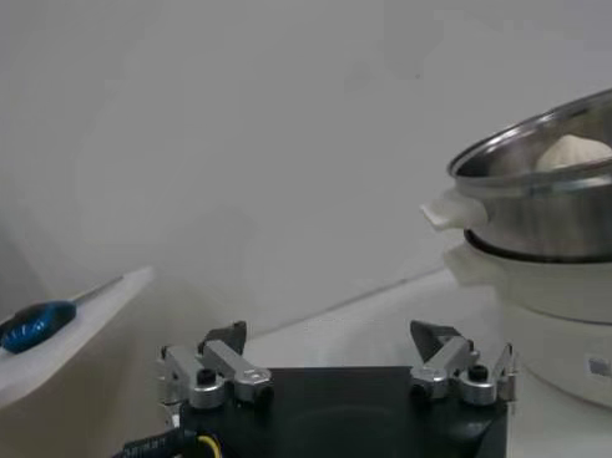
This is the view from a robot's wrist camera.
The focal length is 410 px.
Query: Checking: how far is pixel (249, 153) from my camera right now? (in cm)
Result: About 68.9 centimeters.
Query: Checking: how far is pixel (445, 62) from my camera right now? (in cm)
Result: About 64.9 centimeters.
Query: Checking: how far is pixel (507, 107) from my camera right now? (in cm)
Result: About 66.0 centimeters.
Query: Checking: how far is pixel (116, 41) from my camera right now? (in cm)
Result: About 65.6 centimeters.
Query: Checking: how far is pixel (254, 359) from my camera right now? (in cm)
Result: About 68.2 centimeters.
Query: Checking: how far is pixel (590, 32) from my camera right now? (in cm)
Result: About 62.9 centimeters.
